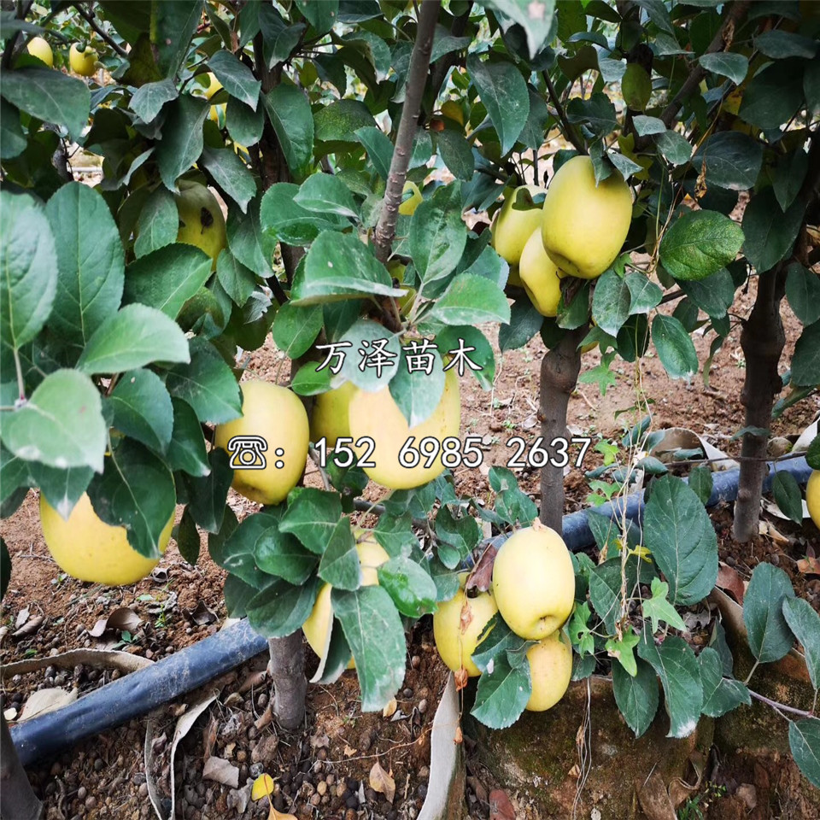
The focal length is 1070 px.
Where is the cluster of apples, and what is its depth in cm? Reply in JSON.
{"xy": [522, 611], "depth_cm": 80.7}
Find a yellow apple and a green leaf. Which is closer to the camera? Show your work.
Yellow apple: pixel (95, 546), depth ≈ 66.1 cm
Green leaf: pixel (681, 539), depth ≈ 91.5 cm
Compare the depths: 66.1 < 91.5
Closer to the camera: yellow apple
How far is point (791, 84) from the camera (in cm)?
76.8
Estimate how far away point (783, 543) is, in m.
1.187
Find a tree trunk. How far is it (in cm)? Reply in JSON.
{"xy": [758, 396], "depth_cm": 109.8}
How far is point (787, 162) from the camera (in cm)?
83.0
